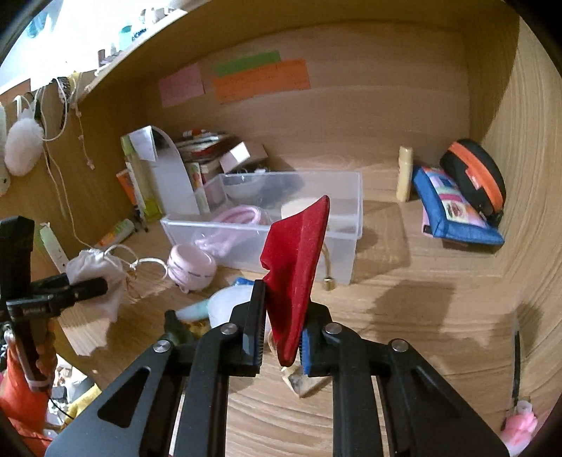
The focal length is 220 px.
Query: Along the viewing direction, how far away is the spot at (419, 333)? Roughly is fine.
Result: About 0.16 m.
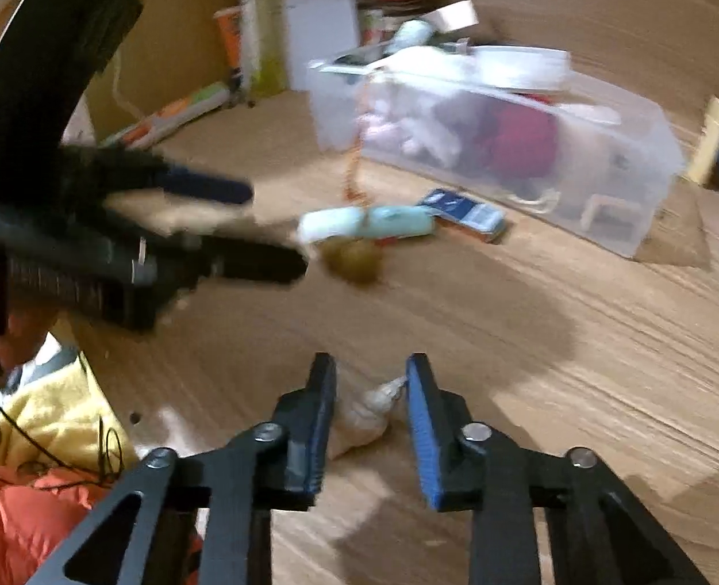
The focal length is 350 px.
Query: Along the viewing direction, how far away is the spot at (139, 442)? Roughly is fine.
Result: About 0.12 m.
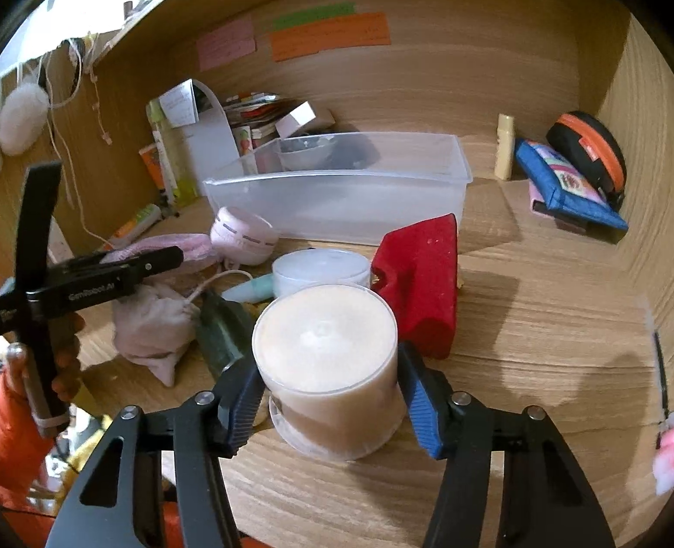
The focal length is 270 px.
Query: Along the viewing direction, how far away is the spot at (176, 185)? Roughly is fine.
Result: About 0.40 m.
